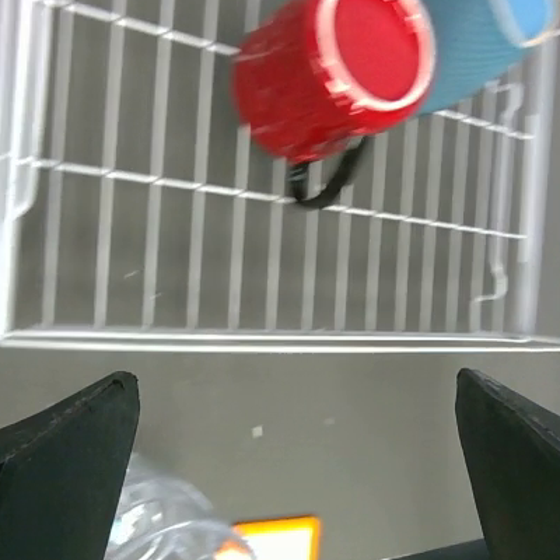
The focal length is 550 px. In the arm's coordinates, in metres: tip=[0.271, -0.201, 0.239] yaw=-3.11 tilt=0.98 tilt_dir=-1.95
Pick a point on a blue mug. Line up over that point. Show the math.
Blue mug: pixel (487, 18)
Spot straight below the gripper: (121, 343)
Error right in the image: about 0.167 m
Error up in the image: about 0.179 m
Image right, in the arm's axes = (cos(yaw), sin(yaw)) = (cos(-3.11), sin(-3.11)) = (-1.000, -0.032)
Image up, in the arm's axes = (-sin(yaw), cos(yaw)) = (0.032, -1.000)
Move = error right * image right + error up * image up = 0.167 * (-1.000, -0.032) + 0.179 * (0.032, -1.000) = (-0.161, -0.184) m
Target = tip + move = (0.271, -0.201) + (-0.161, -0.184) = (0.110, -0.385) m
Distance to move = sqrt((-0.161)^2 + (-0.184)^2) = 0.244 m
Lined up already (within 0.02 m)? 0.244 >= 0.02, so no
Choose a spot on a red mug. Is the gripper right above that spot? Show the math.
Red mug: pixel (335, 67)
Spot straight below the gripper: (121, 343)
Error right in the image: about 0.074 m
Error up in the image: about 0.136 m
Image right, in the arm's axes = (cos(yaw), sin(yaw)) = (cos(-3.11), sin(-3.11)) = (-1.000, -0.032)
Image up, in the arm's axes = (-sin(yaw), cos(yaw)) = (0.032, -1.000)
Move = error right * image right + error up * image up = 0.074 * (-1.000, -0.032) + 0.136 * (0.032, -1.000) = (-0.070, -0.138) m
Target = tip + move = (0.271, -0.201) + (-0.070, -0.138) = (0.201, -0.339) m
Distance to move = sqrt((-0.070)^2 + (-0.138)^2) = 0.155 m
Lined up (within 0.02 m)? 0.155 >= 0.02, so no
